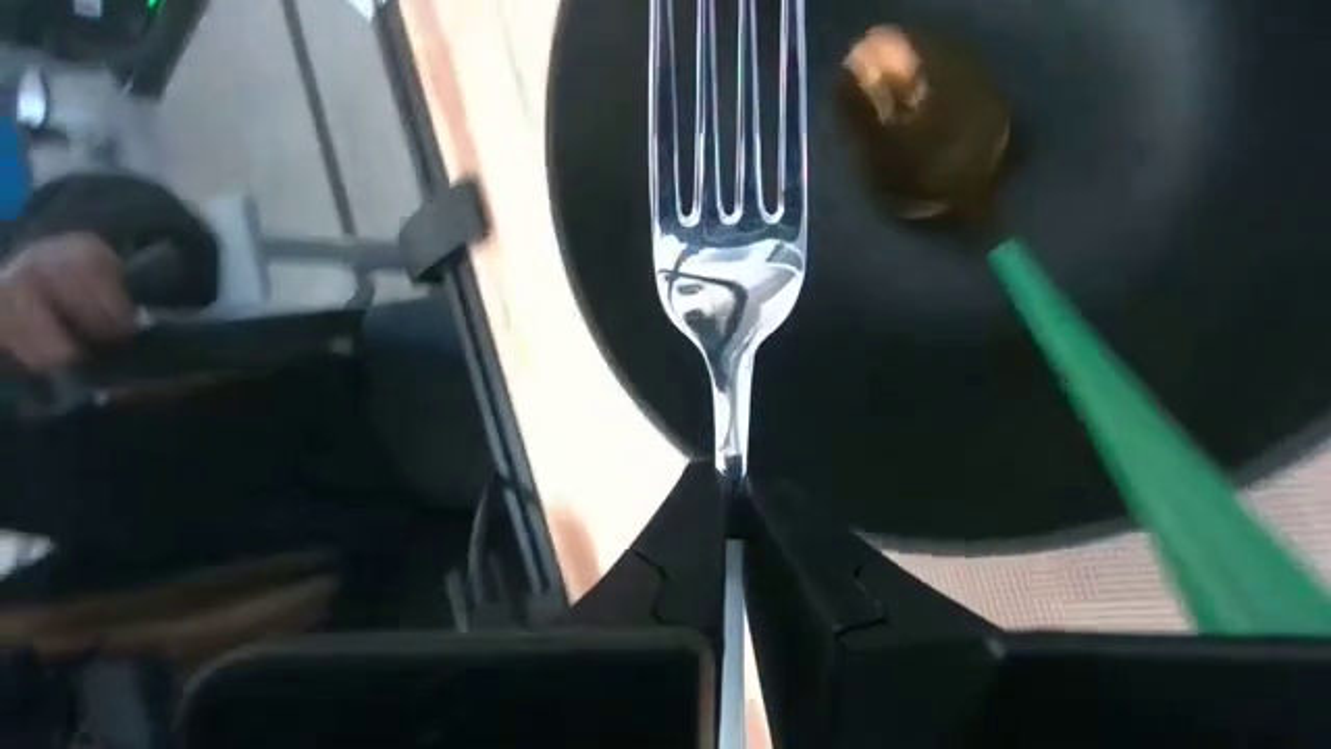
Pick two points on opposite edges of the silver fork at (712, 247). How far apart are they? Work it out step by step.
Actual size ≈ 2.5 cm
Endpoints: (654, 247), (805, 247)
Size in pixels = 805 - 654 = 151 px
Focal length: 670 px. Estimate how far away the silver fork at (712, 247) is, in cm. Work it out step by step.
Depth = focal length × actual size / size in pixels = 670 × 2.5 / 151 = 11.1 cm
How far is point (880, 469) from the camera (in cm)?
12.9
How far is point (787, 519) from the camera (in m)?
0.08
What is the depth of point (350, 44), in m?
0.34
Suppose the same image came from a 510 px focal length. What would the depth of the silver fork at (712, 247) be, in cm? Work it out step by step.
Depth = focal length × actual size / size in pixels = 510 × 2.5 / 151 = 8.4 cm
